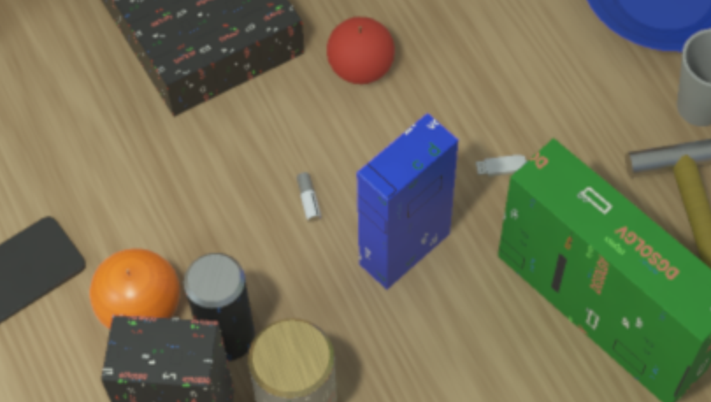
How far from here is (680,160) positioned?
1.476 m

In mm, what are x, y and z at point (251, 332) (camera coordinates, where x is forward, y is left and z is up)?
(1390, 96, -122)

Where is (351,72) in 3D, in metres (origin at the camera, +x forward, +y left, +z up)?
(1.509, 0.003, 0.130)

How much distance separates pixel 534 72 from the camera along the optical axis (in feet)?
5.102

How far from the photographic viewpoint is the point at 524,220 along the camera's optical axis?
4.427 feet

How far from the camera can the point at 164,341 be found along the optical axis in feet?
4.074

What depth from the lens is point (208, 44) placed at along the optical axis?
59.08 inches

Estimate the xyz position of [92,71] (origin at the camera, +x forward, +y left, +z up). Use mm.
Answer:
(1562, 274, 136)

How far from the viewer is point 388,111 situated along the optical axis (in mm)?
1535

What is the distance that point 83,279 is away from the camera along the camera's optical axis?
4.758 ft

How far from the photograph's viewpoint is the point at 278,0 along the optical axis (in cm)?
152.5

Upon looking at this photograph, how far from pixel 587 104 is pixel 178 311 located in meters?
0.471

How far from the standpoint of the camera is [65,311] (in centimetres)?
143.5
